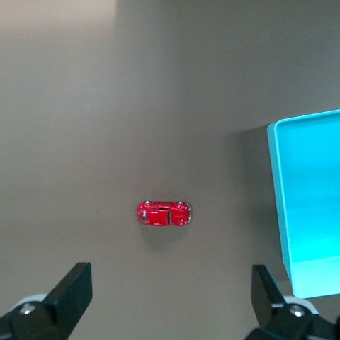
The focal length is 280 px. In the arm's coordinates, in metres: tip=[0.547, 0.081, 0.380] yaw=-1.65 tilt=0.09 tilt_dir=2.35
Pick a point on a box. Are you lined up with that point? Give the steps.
Box: at (274, 170)
Going straight down, the gripper lands at: (196, 165)
Gap right in the picture ≈ 0.145 m
Gap up in the picture ≈ -0.005 m
Picture right, in the arm's axes = (cos(yaw), sin(yaw)) = (cos(-1.65), sin(-1.65)) = (-0.079, -0.997)
Picture up, in the arm's axes = (-sin(yaw), cos(yaw)) = (0.997, -0.079)
Move = gap right · picture right + gap up · picture up = 0.145 · (-0.079, -0.997) + (-0.005) · (0.997, -0.079) = (-0.016, -0.144) m
Target = tip + move = (0.547, 0.081) + (-0.016, -0.144) = (0.531, -0.063) m
Distance to move = √((-0.016)² + (-0.144)²) = 0.145 m
Lined up (within 0.02 m)? 0.145 ≥ 0.02, so no
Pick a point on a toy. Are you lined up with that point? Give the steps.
Toy: at (164, 212)
Going straight down, the gripper lands at: (196, 165)
Gap right in the picture ≈ -0.061 m
Gap up in the picture ≈ -0.082 m
Picture right, in the arm's axes = (cos(yaw), sin(yaw)) = (cos(-1.65), sin(-1.65)) = (-0.079, -0.997)
Picture up, in the arm's axes = (-sin(yaw), cos(yaw)) = (0.997, -0.079)
Move = gap right · picture right + gap up · picture up = -0.061 · (-0.079, -0.997) + (-0.082) · (0.997, -0.079) = (-0.077, 0.067) m
Target = tip + move = (0.547, 0.081) + (-0.077, 0.067) = (0.470, 0.148) m
Distance to move = √((-0.077)² + 0.067²) = 0.102 m
Lined up (within 0.02 m)? 0.102 ≥ 0.02, so no
